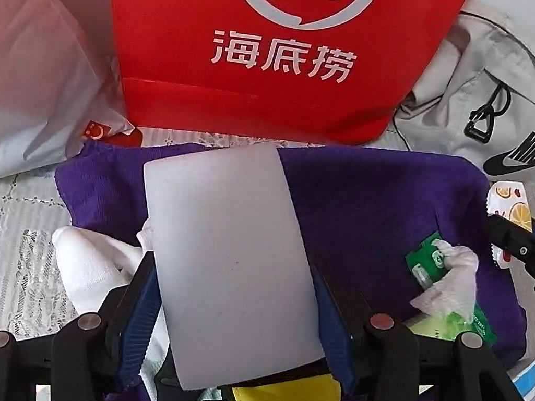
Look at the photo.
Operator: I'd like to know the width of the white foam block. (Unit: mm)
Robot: Approximately 50 mm
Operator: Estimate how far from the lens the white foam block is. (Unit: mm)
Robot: Approximately 99 mm
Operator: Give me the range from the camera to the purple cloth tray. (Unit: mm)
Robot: Approximately 252 mm
